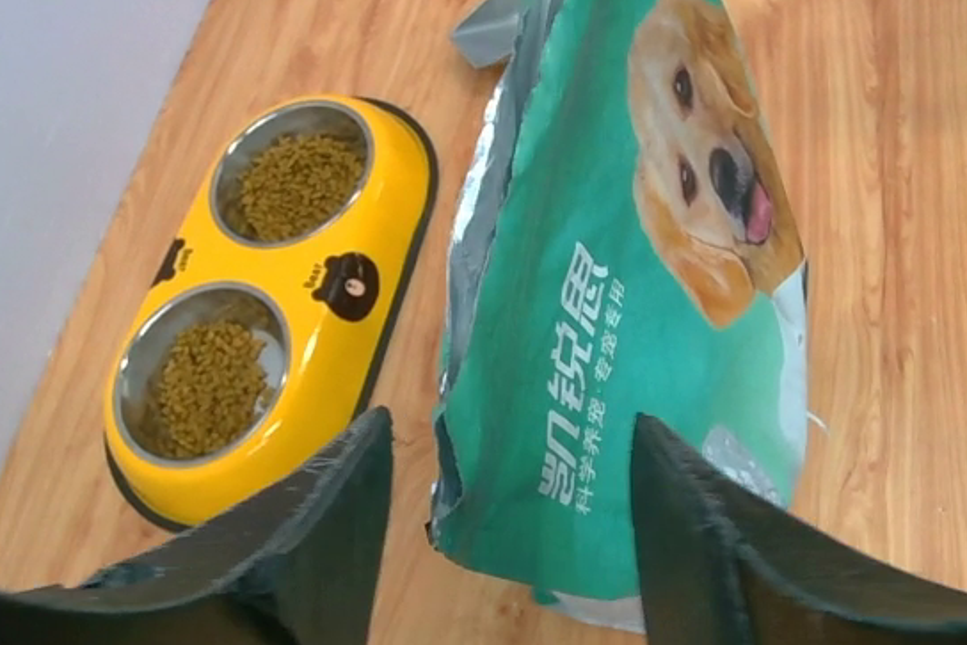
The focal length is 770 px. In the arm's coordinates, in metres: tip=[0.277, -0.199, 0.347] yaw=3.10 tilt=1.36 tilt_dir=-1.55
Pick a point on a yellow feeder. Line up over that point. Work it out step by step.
Yellow feeder: pixel (306, 288)
Going straight down, the gripper lands at: (509, 429)
Error right in the picture: about -0.232 m
Error up in the picture: about 0.221 m
Picture right, in the arm's axes = (cos(yaw), sin(yaw)) = (cos(3.10), sin(3.10)) = (-0.999, 0.042)
Picture up, in the arm's axes = (-sin(yaw), cos(yaw)) = (-0.042, -0.999)
Move = error right * picture right + error up * picture up = -0.232 * (-0.999, 0.042) + 0.221 * (-0.042, -0.999) = (0.222, -0.231) m
New position = tip + move = (0.277, -0.199) + (0.222, -0.231) = (0.499, -0.430) m
Length of the move = sqrt(0.222^2 + (-0.231)^2) = 0.320 m
Lined up before the move (within 0.02 m)? 0.320 >= 0.02, so no
